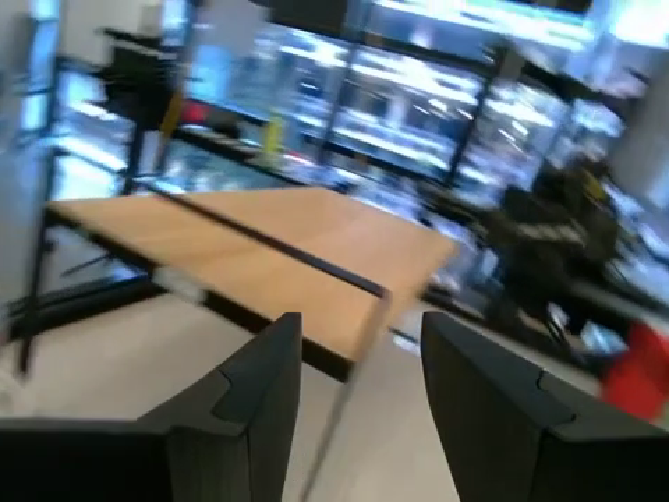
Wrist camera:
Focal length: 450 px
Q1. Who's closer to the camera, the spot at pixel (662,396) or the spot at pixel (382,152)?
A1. The spot at pixel (662,396)

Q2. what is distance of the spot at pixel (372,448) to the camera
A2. 0.37 metres

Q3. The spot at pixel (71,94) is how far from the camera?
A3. 3.25 metres

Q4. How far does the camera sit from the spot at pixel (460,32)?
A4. 2.92 metres

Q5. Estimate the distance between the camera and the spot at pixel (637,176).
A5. 1.06 metres

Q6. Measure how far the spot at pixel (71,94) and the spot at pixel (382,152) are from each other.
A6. 2.35 metres

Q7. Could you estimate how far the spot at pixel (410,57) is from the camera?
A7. 3.05 metres

